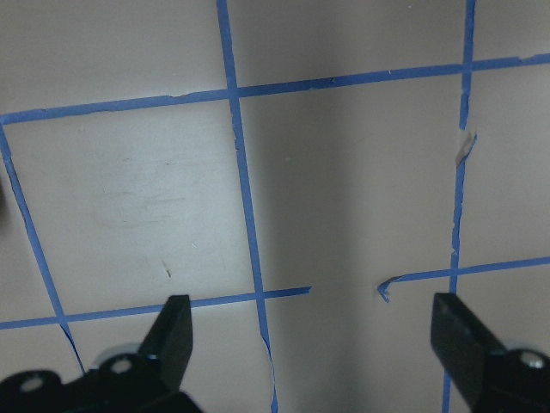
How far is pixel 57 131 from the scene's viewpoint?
0.40 meters

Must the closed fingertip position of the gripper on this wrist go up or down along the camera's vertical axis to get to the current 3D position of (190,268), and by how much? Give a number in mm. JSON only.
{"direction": "down", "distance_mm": 34}

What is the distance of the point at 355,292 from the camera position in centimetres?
48.9

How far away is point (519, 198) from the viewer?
1.508 ft

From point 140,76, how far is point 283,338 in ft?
1.13

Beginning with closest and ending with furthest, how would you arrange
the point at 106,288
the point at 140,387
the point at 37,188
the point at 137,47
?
the point at 140,387
the point at 137,47
the point at 37,188
the point at 106,288

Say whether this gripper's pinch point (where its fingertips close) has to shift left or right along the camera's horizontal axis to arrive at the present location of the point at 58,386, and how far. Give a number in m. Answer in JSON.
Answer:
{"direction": "left", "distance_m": 0.065}

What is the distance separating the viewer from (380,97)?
1.350 ft

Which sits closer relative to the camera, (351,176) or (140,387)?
(140,387)

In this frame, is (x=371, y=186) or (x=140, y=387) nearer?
(x=140, y=387)

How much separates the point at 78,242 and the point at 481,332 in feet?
1.42

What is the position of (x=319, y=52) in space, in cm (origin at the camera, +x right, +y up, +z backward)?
(3.6, 15.0, -39.3)

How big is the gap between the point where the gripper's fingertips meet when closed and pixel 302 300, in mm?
339

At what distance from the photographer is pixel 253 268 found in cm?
46.9

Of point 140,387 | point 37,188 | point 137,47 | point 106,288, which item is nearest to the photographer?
point 140,387

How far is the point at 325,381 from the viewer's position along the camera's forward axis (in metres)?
0.53

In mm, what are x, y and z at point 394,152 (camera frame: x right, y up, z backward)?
(120, 56, -432)

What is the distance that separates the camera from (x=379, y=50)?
396mm

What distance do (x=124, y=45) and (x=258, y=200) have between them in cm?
20.1

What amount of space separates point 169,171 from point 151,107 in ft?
0.22

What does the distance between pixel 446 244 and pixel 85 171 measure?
410mm

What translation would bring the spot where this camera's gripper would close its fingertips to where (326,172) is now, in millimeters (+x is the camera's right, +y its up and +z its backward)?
(37, 74, -276)

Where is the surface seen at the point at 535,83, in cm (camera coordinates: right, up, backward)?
(26.4, 12.6, -41.7)

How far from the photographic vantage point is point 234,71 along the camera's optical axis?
0.39 m

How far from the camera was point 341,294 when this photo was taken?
489 millimetres

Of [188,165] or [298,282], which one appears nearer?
[188,165]

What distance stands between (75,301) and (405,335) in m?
0.41
